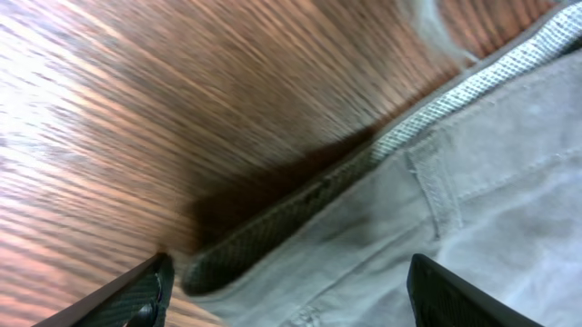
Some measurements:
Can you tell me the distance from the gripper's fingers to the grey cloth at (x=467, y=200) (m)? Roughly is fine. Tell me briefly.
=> The separation between the fingertips and the grey cloth at (x=467, y=200) measures 0.09 m.
